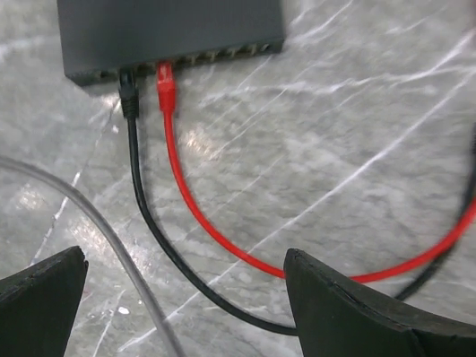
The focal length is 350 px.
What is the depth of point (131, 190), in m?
0.275
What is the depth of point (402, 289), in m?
0.250
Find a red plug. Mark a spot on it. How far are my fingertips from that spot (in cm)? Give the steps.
Where the fingertips would meet: pixel (183, 257), depth: about 14.9 cm
Red plug: pixel (166, 82), depth: about 25.3 cm
Forward = object depth - fingertip depth = 25.3 - 14.9 = 10.4 cm
Right of the fingertips: about -1.6 cm
Down from the fingertips: about -11.2 cm
Distance = sqrt(forward^2 + right^2 + down^2) = sqrt(10.4^2 + (-1.6)^2 + (-11.2)^2) = 15.4 cm
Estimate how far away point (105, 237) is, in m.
0.279
